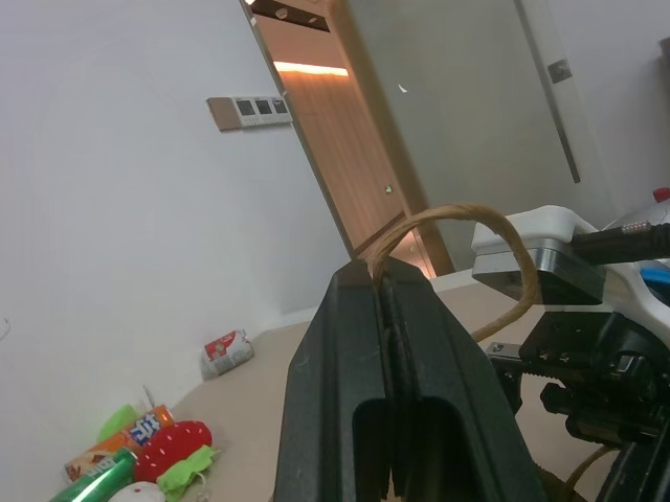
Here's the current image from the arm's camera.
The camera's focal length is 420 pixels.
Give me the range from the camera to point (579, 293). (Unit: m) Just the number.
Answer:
0.151
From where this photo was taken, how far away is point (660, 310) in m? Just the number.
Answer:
0.157
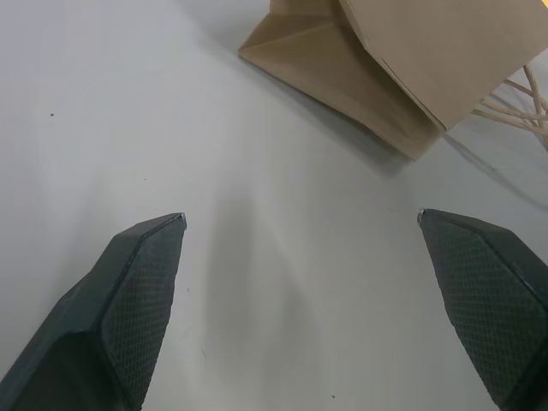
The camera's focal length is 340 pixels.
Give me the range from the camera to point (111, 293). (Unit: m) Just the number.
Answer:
0.060
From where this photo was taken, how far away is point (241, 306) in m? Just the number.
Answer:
0.137
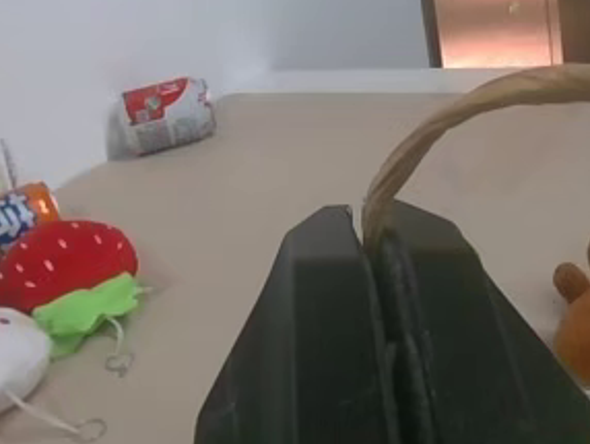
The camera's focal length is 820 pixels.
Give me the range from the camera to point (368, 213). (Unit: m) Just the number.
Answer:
0.088
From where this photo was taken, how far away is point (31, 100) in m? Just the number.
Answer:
0.750
